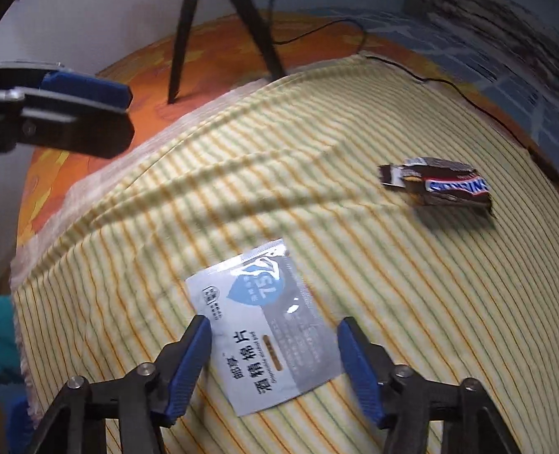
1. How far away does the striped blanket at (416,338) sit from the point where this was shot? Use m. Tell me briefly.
About 0.111 m.
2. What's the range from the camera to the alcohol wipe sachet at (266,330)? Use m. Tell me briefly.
It's 0.119 m away.
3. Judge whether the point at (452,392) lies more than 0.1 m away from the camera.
No.
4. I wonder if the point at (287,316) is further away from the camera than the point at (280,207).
No.
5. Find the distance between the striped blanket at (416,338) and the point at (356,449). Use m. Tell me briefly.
About 0.066 m apart.
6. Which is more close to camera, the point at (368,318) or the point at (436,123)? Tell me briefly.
The point at (368,318) is the nearer one.
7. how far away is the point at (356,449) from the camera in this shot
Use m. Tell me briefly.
Maybe 0.085 m.
